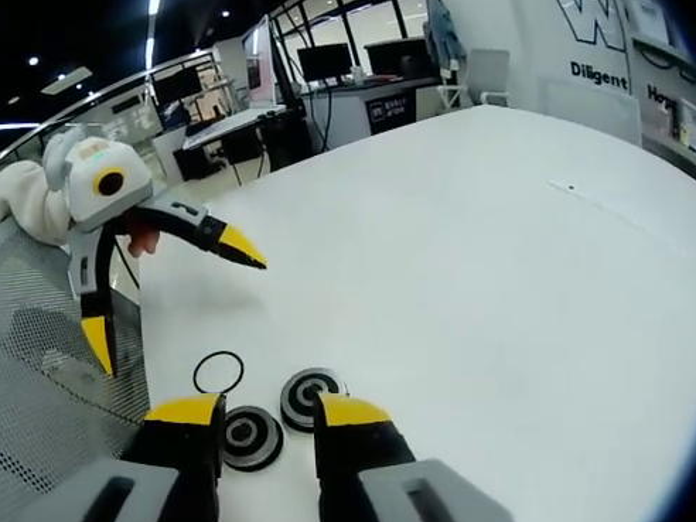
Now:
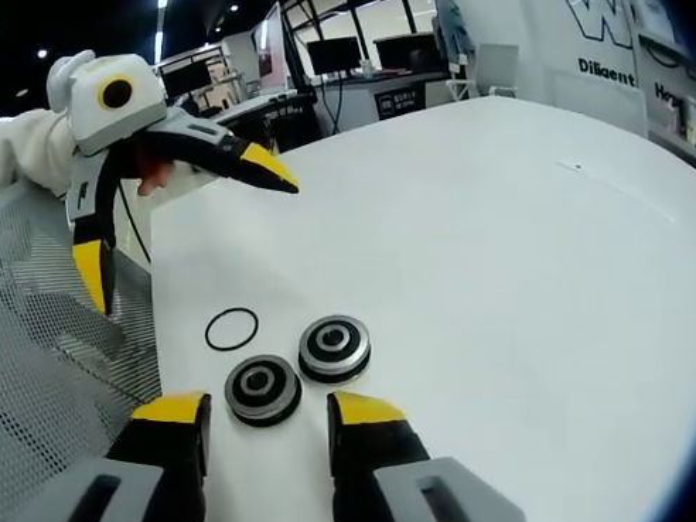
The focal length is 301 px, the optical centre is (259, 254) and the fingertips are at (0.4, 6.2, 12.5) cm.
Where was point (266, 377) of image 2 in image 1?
[250, 428]
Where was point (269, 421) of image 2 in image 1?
[254, 467]
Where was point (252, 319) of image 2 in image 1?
[237, 362]
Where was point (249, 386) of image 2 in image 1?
[234, 438]
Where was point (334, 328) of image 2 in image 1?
[313, 382]
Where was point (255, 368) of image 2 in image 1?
[239, 420]
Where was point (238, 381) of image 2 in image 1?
[224, 431]
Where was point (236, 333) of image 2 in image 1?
[223, 377]
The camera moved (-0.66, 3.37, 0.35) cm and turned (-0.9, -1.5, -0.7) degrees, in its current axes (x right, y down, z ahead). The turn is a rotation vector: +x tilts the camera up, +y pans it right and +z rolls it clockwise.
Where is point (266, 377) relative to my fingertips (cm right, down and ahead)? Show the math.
Same point in image 1: (250, 428)
Lens distortion: too large to triangulate
Depth by eye ≈ 15.6 cm
Right of the camera ≈ 0.4 cm
Down from the camera ≈ 6.7 cm
Offset = (right, down, depth) - fingertips = (0.4, 6.7, 15.6) - (0.4, 6.2, 12.5) = (0.0, 0.5, 3.1) cm
Would closing now pinch that exact spot? no
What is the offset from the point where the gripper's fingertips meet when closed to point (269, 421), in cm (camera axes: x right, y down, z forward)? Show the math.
Same point in image 1: (254, 467)
Lens distortion: too large to triangulate
Depth by eye ≈ 14.1 cm
Right of the camera ≈ 0.5 cm
Down from the camera ≈ 8.8 cm
Offset = (right, down, depth) - fingertips = (0.5, 8.8, 14.1) - (0.4, 6.2, 12.5) = (0.1, 2.6, 1.6) cm
Would closing now pinch that exact spot? no
